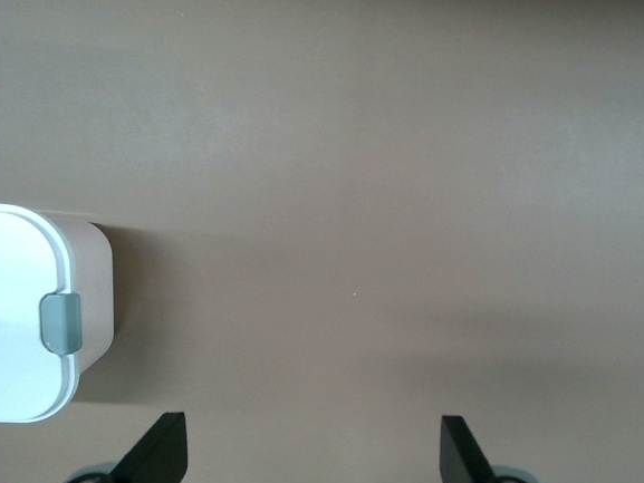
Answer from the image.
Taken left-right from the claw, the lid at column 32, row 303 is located 12.1 in left.
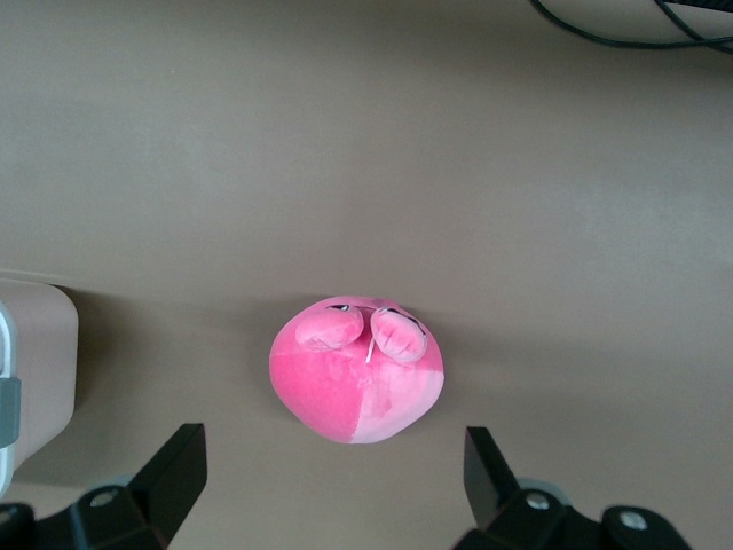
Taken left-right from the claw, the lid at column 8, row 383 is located 12.5 in left.
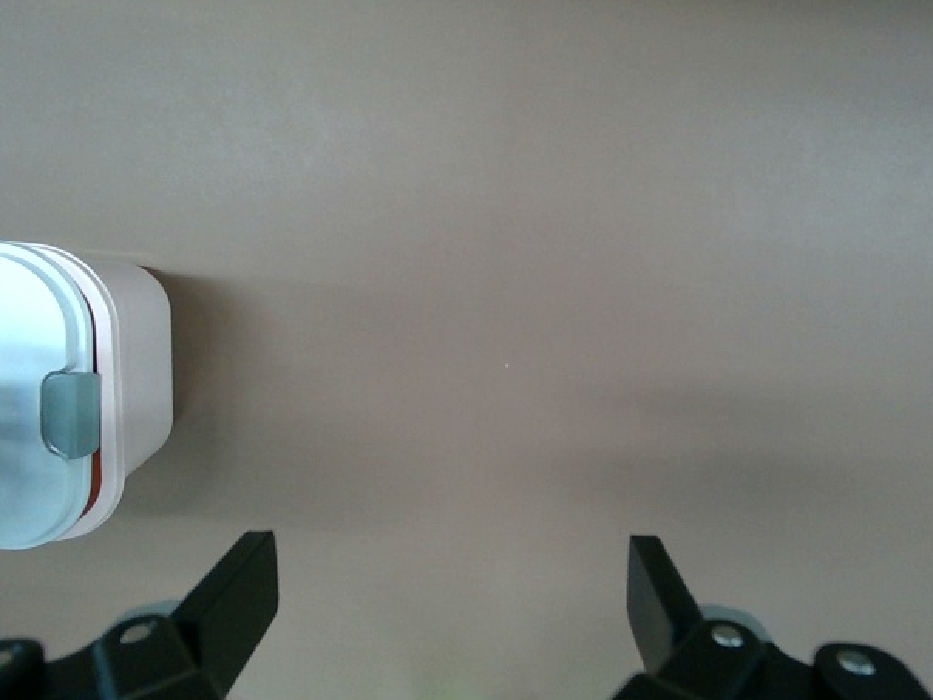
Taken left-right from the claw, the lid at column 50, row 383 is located 12.4 in left.
